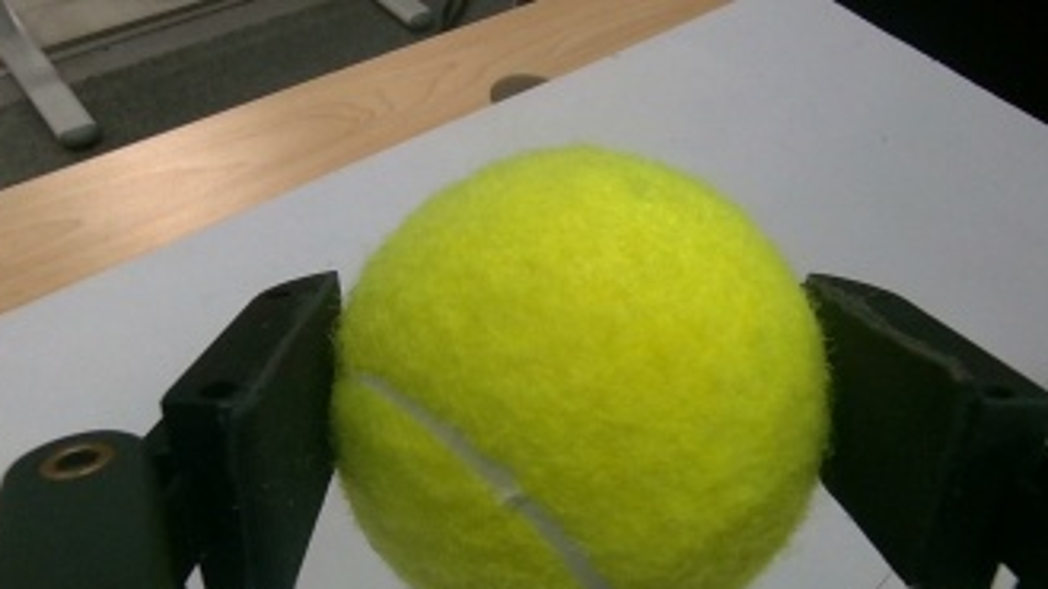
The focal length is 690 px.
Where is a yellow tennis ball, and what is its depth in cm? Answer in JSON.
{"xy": [581, 396], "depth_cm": 8.0}
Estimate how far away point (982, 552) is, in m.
0.08
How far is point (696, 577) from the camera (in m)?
0.09
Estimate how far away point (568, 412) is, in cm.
8.0
